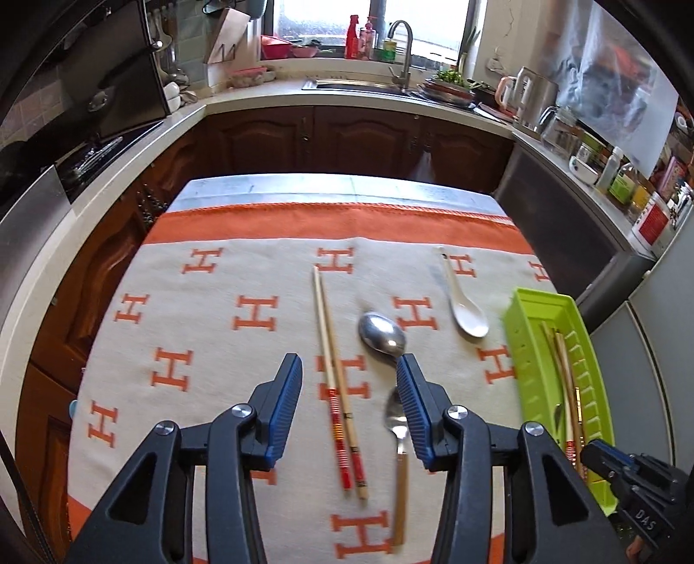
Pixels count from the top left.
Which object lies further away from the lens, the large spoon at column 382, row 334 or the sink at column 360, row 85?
The sink
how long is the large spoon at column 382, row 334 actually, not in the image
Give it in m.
0.053 meters
